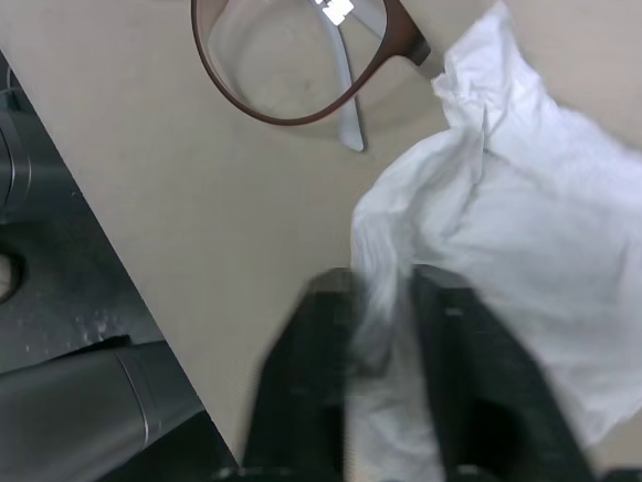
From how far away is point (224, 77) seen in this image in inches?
5.15

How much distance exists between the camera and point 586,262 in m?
0.095

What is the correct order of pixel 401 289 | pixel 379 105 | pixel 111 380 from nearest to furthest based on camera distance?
pixel 401 289 → pixel 379 105 → pixel 111 380

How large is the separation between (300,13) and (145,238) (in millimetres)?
80

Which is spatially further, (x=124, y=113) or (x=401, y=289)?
(x=124, y=113)

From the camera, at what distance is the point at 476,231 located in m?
0.101

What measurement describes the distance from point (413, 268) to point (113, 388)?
288 mm

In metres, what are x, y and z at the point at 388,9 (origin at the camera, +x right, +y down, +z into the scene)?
(0.017, -0.057, 0.106)

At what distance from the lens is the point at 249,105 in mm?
129

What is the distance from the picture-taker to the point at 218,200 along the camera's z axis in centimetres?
13.1

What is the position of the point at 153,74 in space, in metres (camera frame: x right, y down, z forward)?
(-0.053, -0.052, 0.136)

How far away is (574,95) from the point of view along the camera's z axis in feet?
0.354

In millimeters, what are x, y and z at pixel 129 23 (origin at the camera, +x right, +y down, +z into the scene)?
(-61, -69, 137)

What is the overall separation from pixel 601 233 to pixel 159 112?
12.6 cm

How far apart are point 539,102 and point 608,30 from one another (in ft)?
0.100

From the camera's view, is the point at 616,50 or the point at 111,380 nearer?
the point at 616,50

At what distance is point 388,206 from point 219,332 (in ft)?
0.214

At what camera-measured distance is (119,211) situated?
0.134 meters

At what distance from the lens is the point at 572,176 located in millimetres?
97

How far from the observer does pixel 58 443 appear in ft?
0.885

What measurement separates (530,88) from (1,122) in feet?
1.267

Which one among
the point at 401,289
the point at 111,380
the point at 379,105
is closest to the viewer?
the point at 401,289

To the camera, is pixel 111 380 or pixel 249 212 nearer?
pixel 249 212
